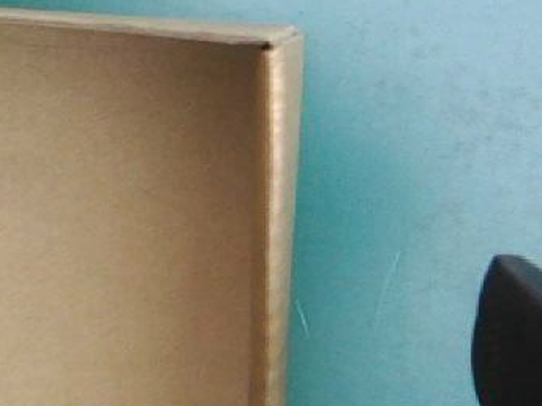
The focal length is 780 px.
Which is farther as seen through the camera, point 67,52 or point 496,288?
point 67,52

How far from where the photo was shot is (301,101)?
23.8 centimetres

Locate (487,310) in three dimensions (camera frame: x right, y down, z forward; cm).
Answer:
(3.2, 1.6, 12.3)

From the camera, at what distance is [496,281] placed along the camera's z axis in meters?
0.117

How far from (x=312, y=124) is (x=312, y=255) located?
0.041 m

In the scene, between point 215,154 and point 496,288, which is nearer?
point 496,288

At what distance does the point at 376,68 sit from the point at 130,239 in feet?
0.305

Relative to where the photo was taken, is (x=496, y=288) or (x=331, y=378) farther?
(x=331, y=378)

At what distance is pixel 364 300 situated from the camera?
24.8 cm

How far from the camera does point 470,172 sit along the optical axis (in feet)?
0.788

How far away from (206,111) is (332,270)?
0.063 m

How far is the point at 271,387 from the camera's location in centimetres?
25.2

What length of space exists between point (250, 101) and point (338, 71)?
28mm

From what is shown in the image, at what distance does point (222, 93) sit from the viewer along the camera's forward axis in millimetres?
237

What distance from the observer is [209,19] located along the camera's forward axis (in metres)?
0.235

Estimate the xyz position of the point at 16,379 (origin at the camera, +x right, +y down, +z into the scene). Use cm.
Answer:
(-8.2, 5.6, 25.7)

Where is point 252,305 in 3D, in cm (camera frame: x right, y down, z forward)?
(-0.6, 3.1, 24.8)

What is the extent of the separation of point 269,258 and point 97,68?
79 mm

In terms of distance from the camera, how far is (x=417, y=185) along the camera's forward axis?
0.792ft

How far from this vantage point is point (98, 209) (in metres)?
0.245

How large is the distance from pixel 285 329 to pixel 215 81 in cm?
8.0
